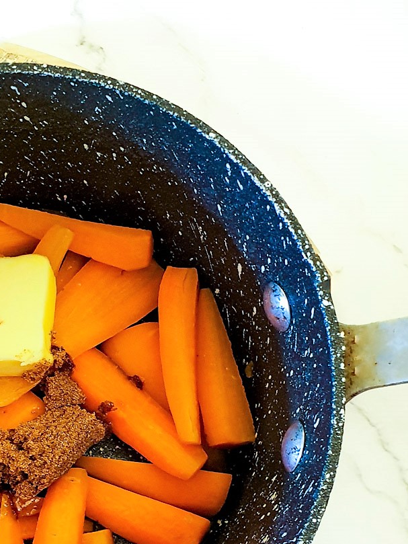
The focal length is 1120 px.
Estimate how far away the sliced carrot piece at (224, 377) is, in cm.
35.2
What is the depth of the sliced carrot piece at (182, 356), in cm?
34.8
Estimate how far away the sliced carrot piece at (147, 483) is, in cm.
35.5
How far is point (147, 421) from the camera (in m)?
0.35
